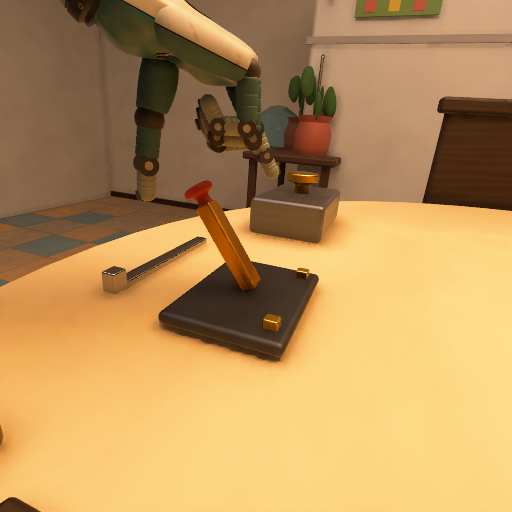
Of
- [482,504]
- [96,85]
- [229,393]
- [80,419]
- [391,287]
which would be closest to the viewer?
[482,504]

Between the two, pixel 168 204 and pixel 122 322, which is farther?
pixel 168 204

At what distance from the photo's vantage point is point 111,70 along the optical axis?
144.25 inches

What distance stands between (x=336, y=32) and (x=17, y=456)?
241.0 cm

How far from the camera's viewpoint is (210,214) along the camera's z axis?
299 millimetres

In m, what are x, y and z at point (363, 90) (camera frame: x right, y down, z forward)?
(0.661, -1.018, 2.042)

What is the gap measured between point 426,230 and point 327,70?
5.948 ft

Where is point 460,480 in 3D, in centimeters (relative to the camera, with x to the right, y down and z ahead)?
(10.4, 11.5, 16.9)

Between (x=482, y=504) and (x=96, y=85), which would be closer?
(x=482, y=504)

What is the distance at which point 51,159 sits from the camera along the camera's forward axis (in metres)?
3.333

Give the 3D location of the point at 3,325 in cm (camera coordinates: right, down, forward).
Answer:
(-20.1, 5.5, 26.5)

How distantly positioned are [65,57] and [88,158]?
979 mm

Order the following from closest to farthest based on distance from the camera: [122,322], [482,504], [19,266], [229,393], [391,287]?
[482,504] → [229,393] → [122,322] → [391,287] → [19,266]

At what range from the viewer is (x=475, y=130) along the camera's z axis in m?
0.905

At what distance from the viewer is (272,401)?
8.27 inches

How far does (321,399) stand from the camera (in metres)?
0.215

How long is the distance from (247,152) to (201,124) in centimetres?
195.6

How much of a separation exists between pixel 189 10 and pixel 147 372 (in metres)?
0.235

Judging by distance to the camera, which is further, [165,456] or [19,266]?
[19,266]

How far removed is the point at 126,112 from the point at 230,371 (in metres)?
4.178

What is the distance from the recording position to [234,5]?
3.031 m

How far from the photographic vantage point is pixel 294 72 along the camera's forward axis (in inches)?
119.30

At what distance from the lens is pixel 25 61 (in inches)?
115.40
